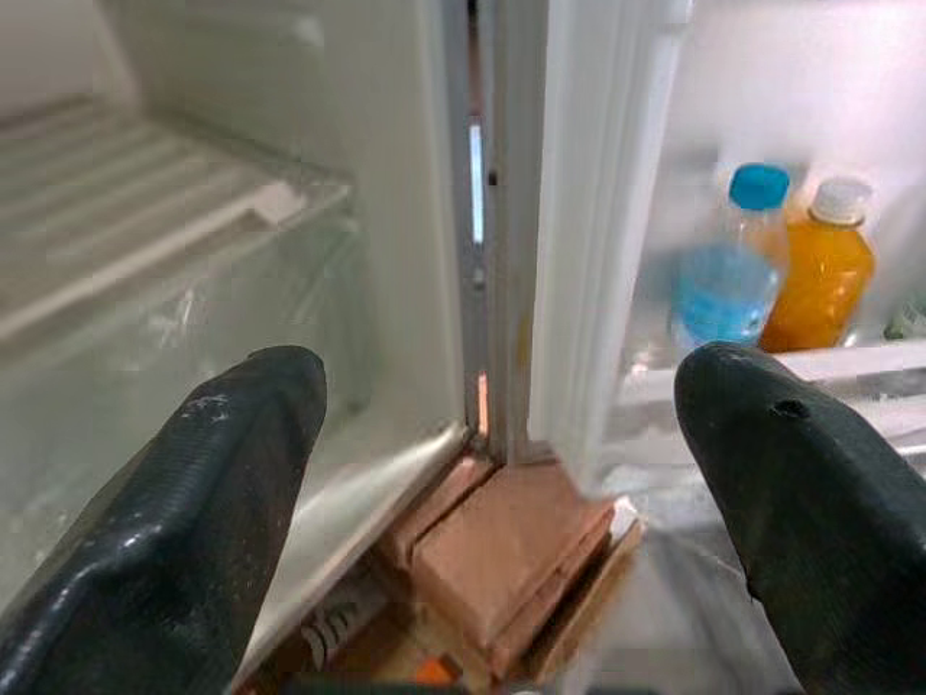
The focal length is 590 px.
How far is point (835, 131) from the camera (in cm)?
34.7
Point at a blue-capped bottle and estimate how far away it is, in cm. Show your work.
Position in the image: (731, 278)
Opposite edges: (689, 250), (786, 270)
Size in pixels = sqrt((786 - 689)^2 + (270 - 250)^2) = 99 px
Actual size: about 5.9 cm
Depth = focal length * actual size / size in pixels = 590 * 5.9 / 99 = 35.2 cm
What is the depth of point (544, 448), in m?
0.542
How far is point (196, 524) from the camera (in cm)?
5.8
